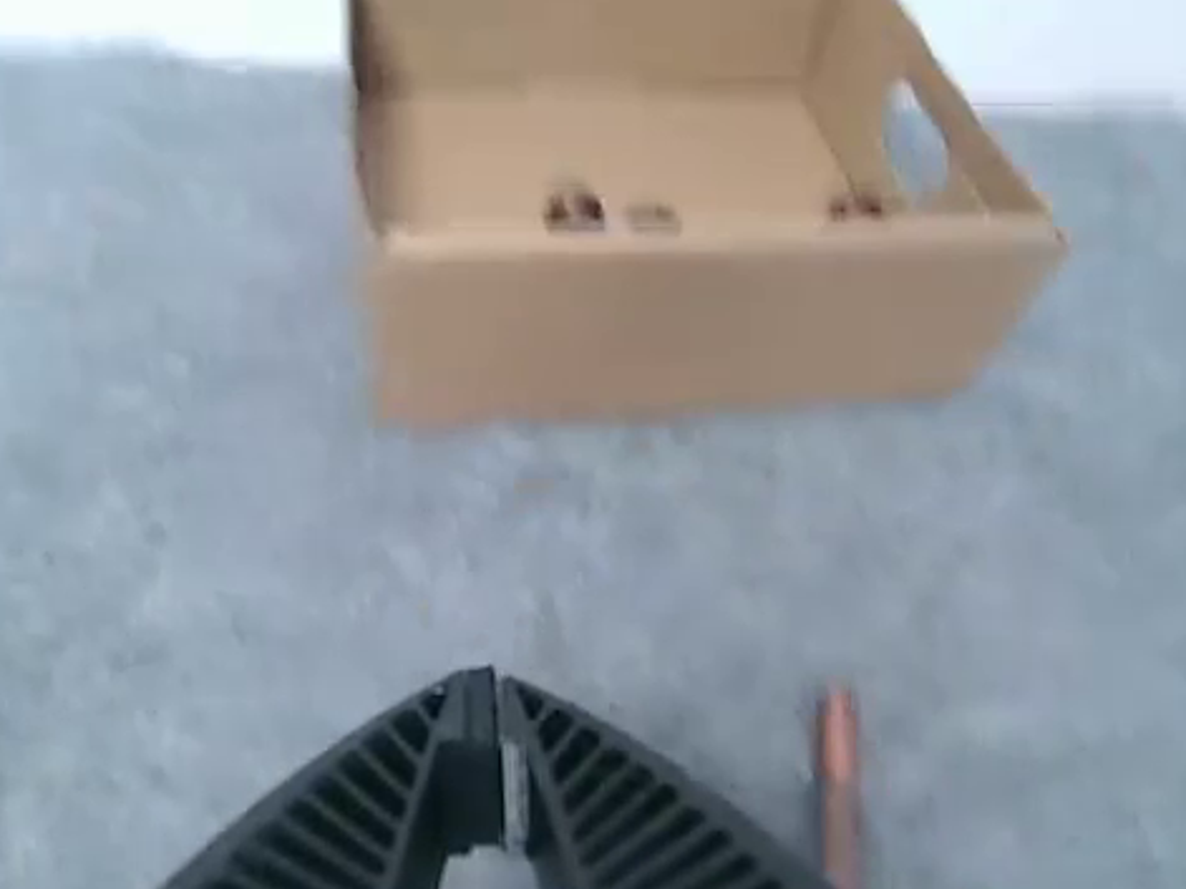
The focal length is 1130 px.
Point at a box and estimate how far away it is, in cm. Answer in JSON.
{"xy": [688, 86], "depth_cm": 45.8}
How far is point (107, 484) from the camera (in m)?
0.305
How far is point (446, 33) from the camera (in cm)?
42.3
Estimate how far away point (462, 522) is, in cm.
31.0
